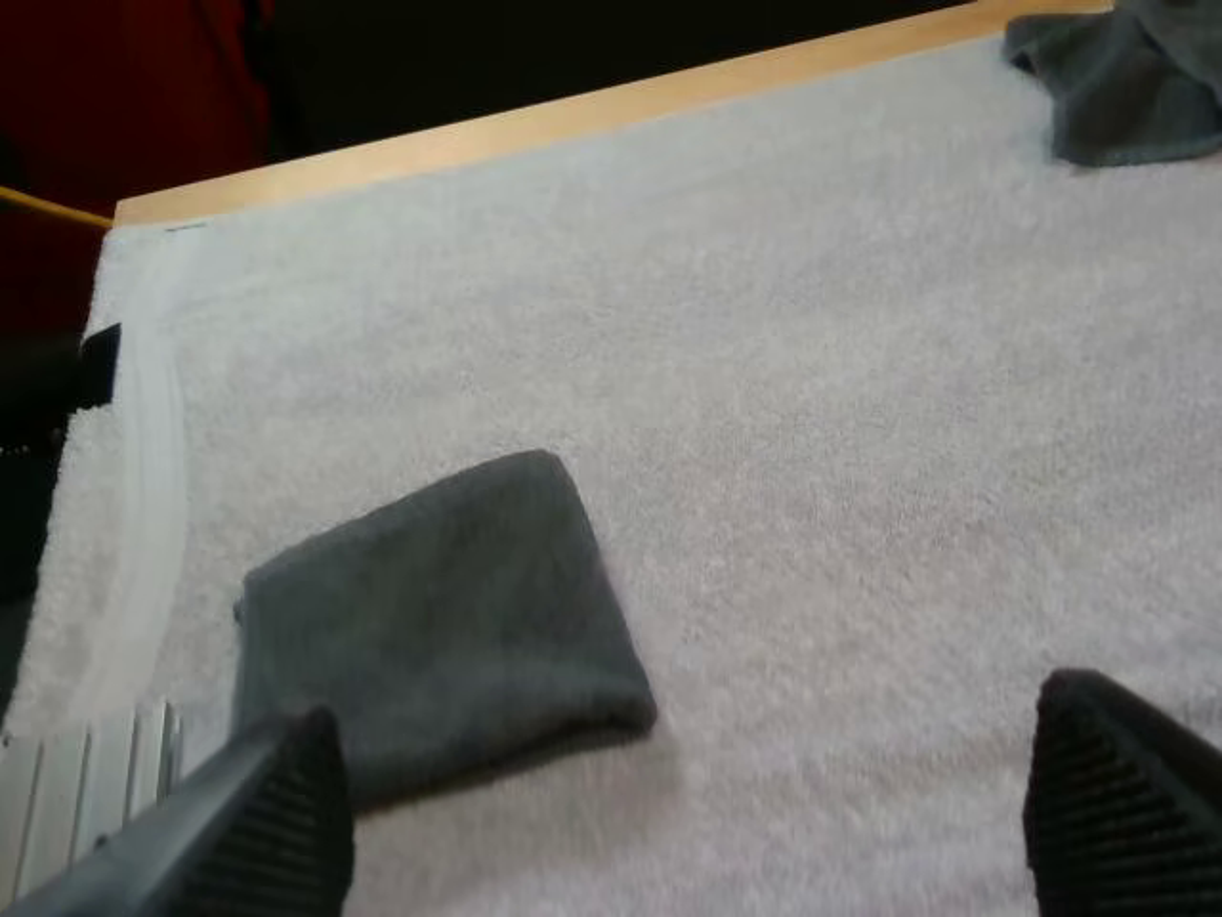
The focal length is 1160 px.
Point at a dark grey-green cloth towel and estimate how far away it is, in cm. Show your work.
Position in the image: (451, 619)
Opposite edges: (236, 716), (608, 583)
Apparent size = sqrt((608 - 236)^2 + (716 - 583)^2) = 395 px
Physical size ≈ 15.4 cm
Depth = focal length * physical size / apparent size = 1160 * 15.4 / 395 = 45.2 cm
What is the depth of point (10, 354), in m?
0.659
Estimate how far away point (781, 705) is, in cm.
44.0
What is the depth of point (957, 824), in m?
0.399
